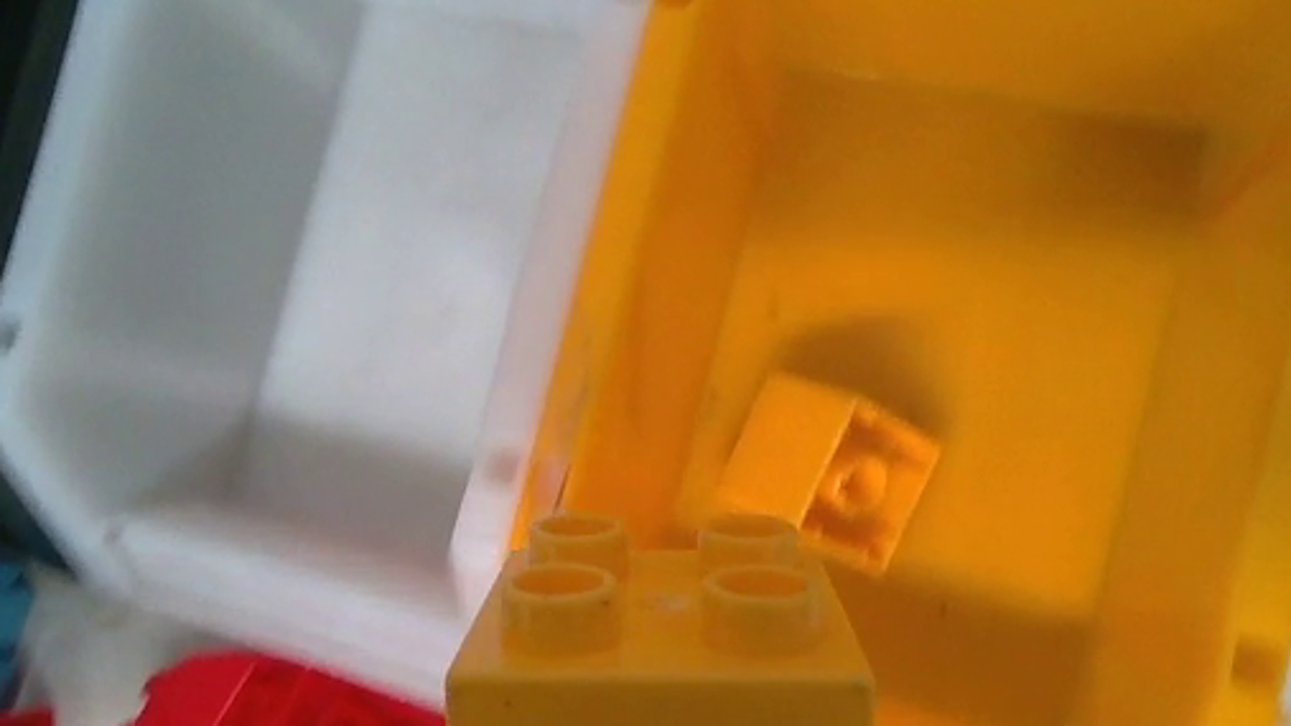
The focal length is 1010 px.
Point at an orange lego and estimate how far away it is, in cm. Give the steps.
Pixel: (823, 459)
Edge pixels: (742, 433), (915, 507)
Span in pixels = √((915 − 742)² + (507 − 433)²) = 188 px
Real span ≈ 4.2 cm
Distance = focal length × real span / span in pixels = 1010 × 4.2 / 188 = 22.6 cm
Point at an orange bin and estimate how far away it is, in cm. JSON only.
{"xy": [1009, 143], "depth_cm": 23.3}
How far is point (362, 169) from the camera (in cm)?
27.4
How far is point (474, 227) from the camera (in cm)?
26.4
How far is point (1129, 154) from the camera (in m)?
0.227
